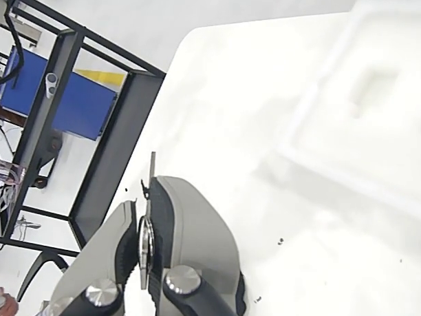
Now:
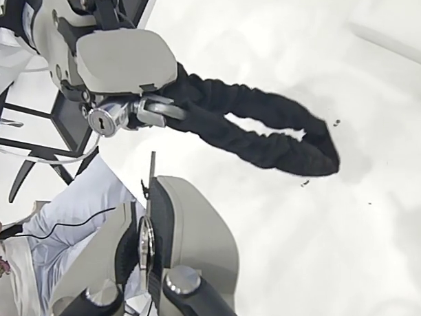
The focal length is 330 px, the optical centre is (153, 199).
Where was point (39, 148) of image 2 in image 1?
[52, 250]
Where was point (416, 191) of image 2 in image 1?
[352, 311]
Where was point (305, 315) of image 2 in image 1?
out of view
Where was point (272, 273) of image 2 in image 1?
out of view
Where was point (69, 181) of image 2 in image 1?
hidden
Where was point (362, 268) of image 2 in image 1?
out of view
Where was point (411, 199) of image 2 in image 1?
out of view
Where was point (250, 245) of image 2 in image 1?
out of view
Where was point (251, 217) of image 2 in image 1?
out of view
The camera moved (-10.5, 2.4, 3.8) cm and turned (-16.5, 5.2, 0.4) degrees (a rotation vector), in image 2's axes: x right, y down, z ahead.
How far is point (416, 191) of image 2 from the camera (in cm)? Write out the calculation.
In image 1: (352, 311)
Lens distortion: too large to triangulate
Depth ≈ 34.0 cm
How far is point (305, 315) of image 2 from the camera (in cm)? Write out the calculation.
In image 1: out of view, so can't triangulate
Depth ≈ 41.6 cm
